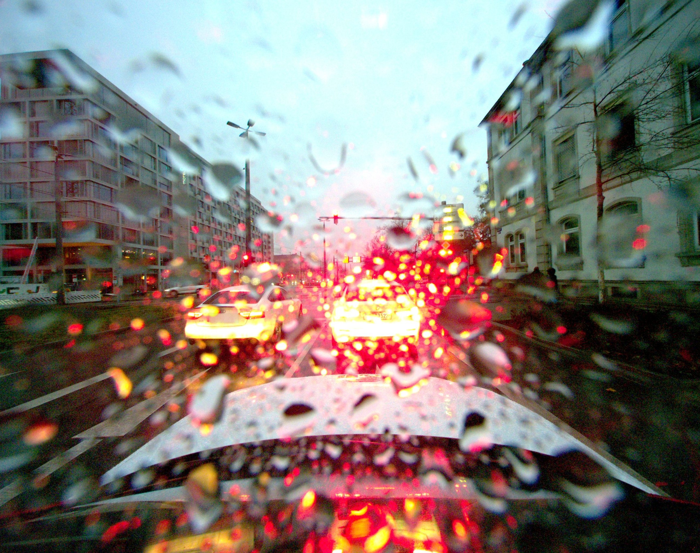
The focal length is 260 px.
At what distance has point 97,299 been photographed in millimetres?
22680

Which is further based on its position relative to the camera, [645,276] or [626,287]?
[626,287]

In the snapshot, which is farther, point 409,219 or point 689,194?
point 409,219

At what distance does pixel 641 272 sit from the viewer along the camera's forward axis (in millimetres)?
8970

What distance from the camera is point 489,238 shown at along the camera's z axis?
50.9 feet

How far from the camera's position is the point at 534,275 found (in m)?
12.4

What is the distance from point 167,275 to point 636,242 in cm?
6801

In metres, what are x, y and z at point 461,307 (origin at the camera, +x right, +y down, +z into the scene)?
(4.78, 1.45, 11.78)

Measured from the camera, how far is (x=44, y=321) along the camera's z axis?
1140 centimetres

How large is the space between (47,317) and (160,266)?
4763 cm

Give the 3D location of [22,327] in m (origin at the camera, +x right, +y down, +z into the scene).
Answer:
(-11.91, 1.87, 9.37)

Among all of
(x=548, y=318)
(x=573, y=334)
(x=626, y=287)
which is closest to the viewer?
(x=573, y=334)

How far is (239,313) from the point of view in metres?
5.26

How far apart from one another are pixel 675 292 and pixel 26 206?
227 feet

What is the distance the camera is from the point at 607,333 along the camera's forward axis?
524 centimetres

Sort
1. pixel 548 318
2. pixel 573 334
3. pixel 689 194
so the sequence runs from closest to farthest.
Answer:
pixel 573 334 < pixel 548 318 < pixel 689 194

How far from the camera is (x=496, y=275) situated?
58.9 ft

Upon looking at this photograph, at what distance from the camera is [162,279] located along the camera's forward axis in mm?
54213

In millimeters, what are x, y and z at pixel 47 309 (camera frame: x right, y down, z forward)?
(-19877, 2219, 16912)

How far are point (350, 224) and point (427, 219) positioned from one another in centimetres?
5329

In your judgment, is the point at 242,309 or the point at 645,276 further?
the point at 645,276

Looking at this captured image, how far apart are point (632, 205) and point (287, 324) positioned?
1214cm

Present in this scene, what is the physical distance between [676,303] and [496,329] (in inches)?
227
